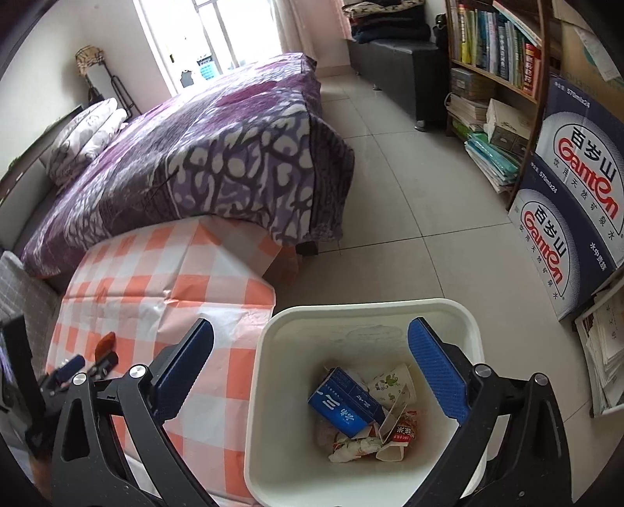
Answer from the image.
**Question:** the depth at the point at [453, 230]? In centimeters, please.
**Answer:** 57.2 cm

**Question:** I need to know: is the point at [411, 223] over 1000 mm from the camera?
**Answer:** no

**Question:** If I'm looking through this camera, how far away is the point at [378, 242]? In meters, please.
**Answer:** 0.601 m

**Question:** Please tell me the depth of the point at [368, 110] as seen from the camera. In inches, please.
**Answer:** 44.0 in

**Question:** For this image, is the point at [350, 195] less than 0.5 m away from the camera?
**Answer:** no

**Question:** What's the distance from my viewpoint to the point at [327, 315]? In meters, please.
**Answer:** 0.241 m

